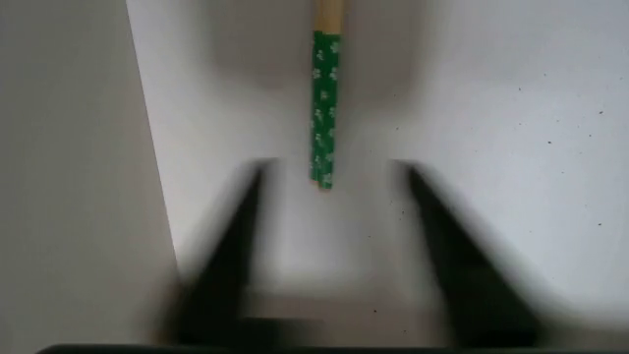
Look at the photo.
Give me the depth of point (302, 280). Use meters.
0.220 metres.
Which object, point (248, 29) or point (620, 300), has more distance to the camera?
Point (620, 300).
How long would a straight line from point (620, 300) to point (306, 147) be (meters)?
0.221 metres.
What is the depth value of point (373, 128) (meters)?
0.163 metres.
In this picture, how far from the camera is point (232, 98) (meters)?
0.163 metres.
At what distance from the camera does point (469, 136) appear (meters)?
0.160 metres.
